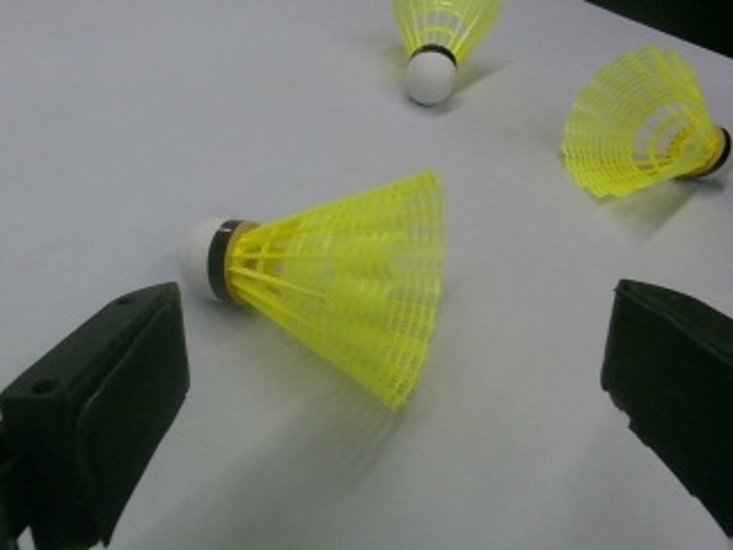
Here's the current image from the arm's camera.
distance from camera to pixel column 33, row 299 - 15.0 cm
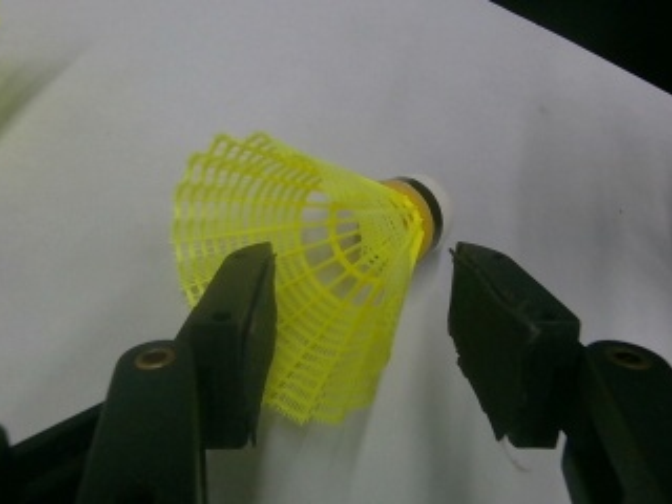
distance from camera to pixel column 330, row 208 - 13.6 cm
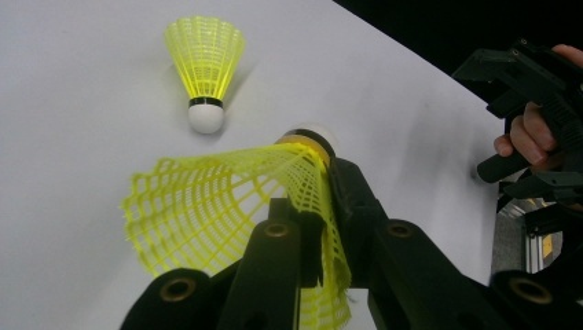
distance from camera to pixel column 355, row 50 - 35.7 cm
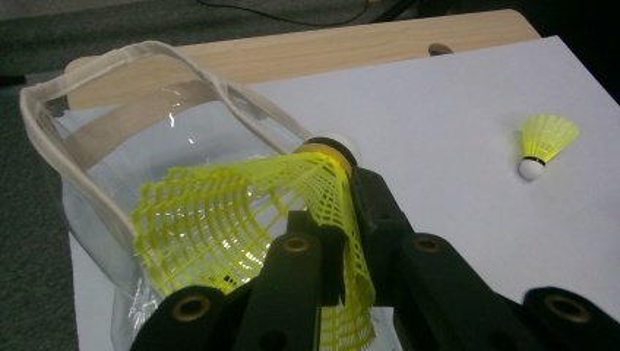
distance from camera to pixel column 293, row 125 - 26.8 cm
